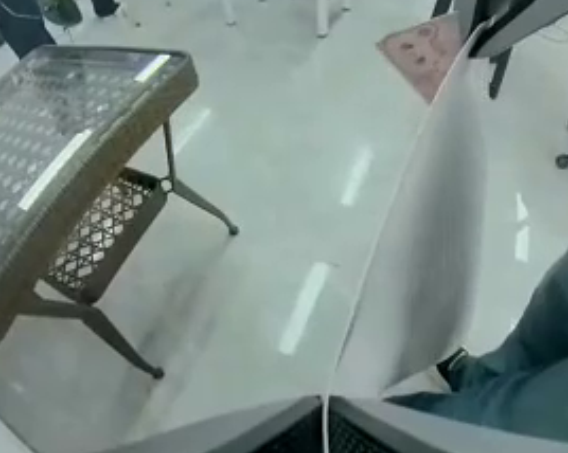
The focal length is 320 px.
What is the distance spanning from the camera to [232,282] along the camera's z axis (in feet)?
3.468

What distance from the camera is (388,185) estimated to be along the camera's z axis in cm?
121.0

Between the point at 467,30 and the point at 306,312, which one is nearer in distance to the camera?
the point at 467,30

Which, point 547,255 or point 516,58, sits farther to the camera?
point 516,58

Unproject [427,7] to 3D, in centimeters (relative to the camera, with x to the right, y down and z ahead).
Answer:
(106.8, -172.4, 206.3)

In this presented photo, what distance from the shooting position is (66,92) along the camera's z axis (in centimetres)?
60.9

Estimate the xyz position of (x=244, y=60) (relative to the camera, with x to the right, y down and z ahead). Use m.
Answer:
(-0.238, -0.962, 1.745)

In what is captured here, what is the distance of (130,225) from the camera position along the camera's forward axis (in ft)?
2.586

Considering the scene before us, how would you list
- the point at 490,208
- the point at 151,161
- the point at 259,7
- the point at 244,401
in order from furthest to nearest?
the point at 259,7 → the point at 151,161 → the point at 490,208 → the point at 244,401

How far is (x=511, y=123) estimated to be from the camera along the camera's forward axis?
1.334 m

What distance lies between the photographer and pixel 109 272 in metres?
0.741

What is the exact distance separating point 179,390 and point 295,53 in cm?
176.4

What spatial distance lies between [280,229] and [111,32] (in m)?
2.372

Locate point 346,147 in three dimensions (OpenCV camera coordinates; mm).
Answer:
(263, -342, 1327)

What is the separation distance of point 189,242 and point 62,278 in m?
0.492

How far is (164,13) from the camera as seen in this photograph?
2283 millimetres

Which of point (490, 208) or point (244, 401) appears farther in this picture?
point (490, 208)

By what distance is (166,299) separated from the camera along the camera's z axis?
3.423ft

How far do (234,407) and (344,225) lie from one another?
70.5 cm

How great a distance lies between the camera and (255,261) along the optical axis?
1090 millimetres

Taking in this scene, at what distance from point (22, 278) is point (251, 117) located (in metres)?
1.243

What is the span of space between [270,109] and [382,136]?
1.795ft

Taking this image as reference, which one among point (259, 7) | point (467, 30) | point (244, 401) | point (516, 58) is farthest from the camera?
point (259, 7)
